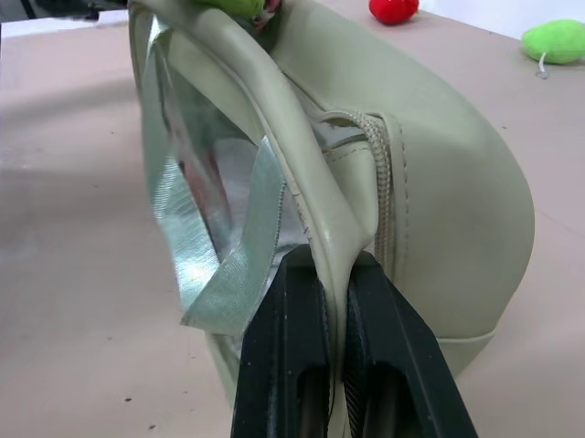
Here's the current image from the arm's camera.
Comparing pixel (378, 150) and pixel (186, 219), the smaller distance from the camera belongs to pixel (378, 150).
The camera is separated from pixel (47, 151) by 35.3 cm.
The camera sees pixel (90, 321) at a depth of 21.1 cm.
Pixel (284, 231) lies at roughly 9.5 cm from the camera.
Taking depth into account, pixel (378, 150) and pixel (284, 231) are 3.1 cm apart.
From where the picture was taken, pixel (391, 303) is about 6.6 cm away.
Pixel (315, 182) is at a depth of 8.0 cm.
